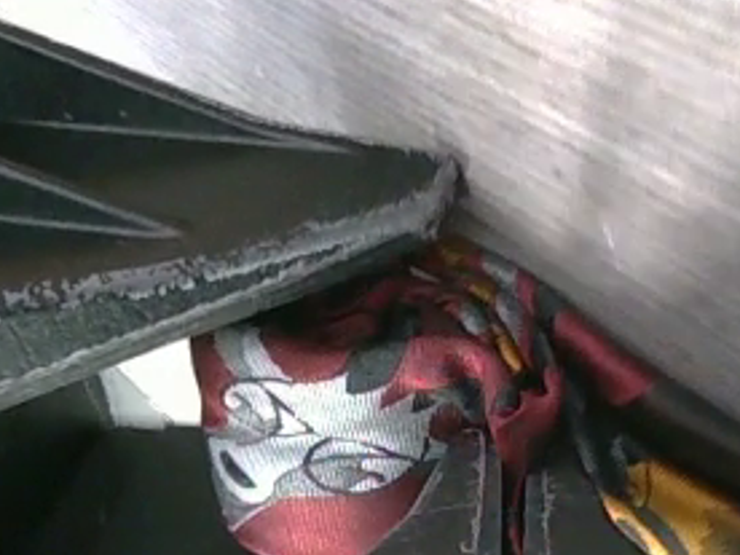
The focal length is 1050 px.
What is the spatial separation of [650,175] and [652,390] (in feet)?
0.099

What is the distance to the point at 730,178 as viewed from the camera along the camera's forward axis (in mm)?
109

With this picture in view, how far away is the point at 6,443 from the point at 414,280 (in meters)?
0.081

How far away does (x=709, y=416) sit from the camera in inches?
5.07

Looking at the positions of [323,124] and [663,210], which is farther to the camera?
[323,124]

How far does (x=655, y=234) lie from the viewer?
12.4 cm

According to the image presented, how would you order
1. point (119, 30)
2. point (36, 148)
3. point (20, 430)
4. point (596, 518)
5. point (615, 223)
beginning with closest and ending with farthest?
point (596, 518) → point (615, 223) → point (36, 148) → point (20, 430) → point (119, 30)

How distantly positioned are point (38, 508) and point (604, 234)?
11.5 centimetres

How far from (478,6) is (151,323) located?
5.6 cm

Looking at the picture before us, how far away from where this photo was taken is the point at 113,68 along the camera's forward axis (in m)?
0.164

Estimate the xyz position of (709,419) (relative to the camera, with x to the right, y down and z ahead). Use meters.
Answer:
(0.043, 0.018, 0.128)

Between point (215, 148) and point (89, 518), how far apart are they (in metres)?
0.075

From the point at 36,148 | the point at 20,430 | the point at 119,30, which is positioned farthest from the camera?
the point at 119,30

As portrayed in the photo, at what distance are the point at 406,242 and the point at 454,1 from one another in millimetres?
32

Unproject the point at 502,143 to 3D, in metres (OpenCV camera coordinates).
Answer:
(0.018, -0.018, 0.139)

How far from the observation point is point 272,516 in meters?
0.151

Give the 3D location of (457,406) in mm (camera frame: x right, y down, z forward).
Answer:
(12, 17, 138)

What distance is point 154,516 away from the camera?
0.621 feet

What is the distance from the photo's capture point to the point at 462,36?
0.442 feet

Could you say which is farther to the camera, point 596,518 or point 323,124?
point 323,124

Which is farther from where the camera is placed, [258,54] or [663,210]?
[258,54]

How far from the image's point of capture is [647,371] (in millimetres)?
136

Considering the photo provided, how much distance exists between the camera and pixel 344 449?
0.143 m
